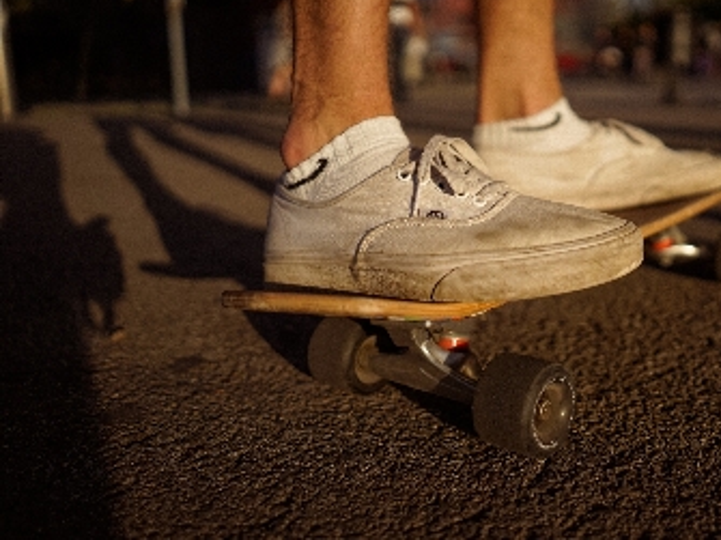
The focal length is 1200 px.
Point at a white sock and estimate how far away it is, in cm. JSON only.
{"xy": [347, 160], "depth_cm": 90.4}
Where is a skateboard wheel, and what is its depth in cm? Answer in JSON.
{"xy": [524, 405], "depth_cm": 79.1}
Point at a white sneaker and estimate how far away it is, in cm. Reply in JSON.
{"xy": [442, 233], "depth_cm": 85.4}
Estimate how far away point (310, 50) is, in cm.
92.1
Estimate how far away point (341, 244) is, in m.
0.875
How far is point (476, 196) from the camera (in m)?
0.876
